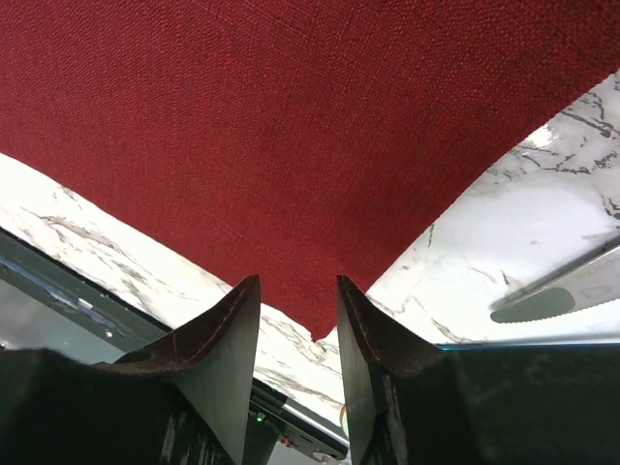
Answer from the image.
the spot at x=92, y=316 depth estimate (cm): 40.9
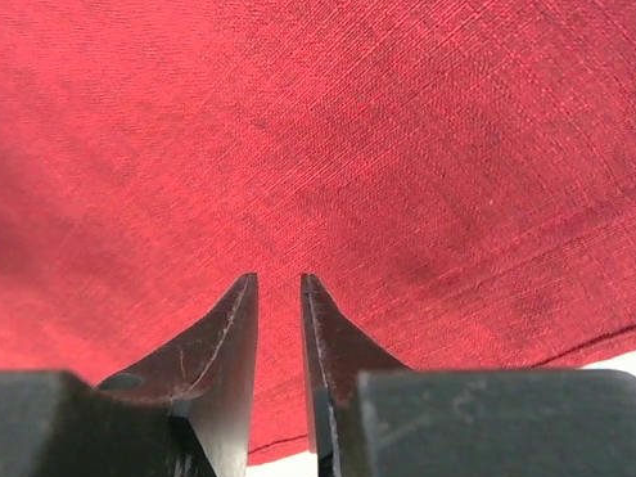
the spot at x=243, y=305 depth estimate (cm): 11.7
